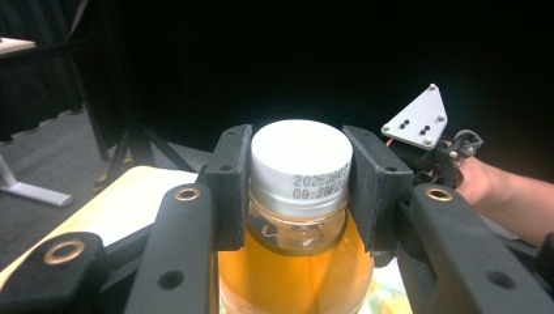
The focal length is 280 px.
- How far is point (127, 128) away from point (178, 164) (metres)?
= 0.31
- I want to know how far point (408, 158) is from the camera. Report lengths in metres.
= 0.30
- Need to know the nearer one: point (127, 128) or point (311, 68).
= point (311, 68)
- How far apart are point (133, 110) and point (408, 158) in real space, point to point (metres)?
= 1.39
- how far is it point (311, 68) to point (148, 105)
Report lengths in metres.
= 0.87
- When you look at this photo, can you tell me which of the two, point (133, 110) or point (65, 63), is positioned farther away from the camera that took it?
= point (65, 63)
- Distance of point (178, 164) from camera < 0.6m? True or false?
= False.
